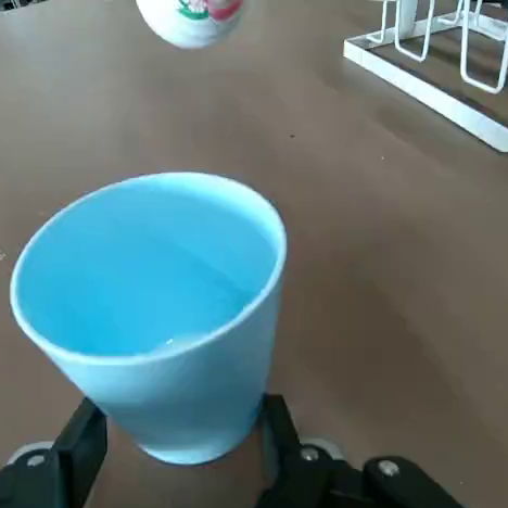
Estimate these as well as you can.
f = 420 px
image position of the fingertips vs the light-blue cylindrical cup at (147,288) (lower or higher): Lower.
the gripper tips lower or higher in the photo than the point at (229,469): Higher.
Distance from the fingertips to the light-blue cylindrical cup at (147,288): 48 millimeters.
